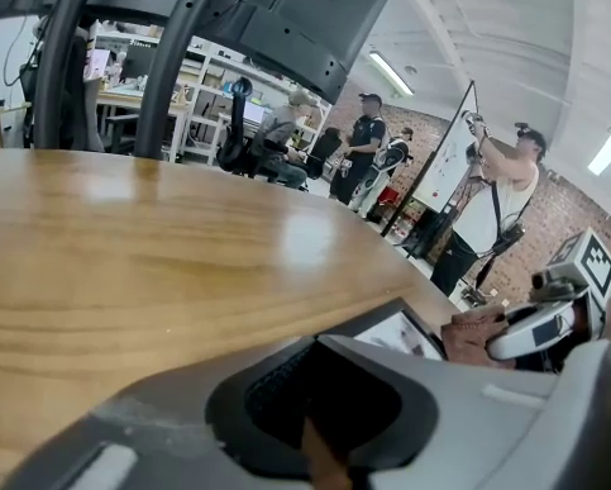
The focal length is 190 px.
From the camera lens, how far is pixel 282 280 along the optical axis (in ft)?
0.544

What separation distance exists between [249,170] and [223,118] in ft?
3.814

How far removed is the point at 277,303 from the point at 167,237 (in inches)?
4.34

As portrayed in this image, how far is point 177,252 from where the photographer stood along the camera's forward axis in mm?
137

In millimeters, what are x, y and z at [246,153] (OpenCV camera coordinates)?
(-557, -852, 1634)

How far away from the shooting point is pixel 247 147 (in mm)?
1657

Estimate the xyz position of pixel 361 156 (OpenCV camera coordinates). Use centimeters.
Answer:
(60.7, -96.2, 191.3)

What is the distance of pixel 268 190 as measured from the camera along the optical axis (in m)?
0.341

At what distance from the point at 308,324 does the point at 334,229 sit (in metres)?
0.205

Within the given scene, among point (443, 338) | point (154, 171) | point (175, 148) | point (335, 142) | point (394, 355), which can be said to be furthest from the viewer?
point (335, 142)

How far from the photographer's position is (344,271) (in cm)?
22.1

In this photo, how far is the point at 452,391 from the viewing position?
0.043 meters

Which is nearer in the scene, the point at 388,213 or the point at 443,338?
the point at 443,338

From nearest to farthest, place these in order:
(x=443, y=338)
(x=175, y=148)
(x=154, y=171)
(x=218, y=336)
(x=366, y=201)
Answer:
(x=218, y=336) → (x=443, y=338) → (x=154, y=171) → (x=175, y=148) → (x=366, y=201)

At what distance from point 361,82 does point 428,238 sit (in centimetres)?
320.9

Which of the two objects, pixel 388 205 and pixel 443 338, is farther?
pixel 388 205

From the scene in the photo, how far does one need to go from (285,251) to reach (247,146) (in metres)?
1.822

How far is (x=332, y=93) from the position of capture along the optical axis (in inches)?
18.26

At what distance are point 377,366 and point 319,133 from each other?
339.1 centimetres

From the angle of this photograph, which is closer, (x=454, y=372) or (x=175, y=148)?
(x=454, y=372)

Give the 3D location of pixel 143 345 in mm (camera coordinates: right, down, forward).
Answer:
(-85, 53, 76)

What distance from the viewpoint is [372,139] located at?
1821 millimetres

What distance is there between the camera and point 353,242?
0.307 metres
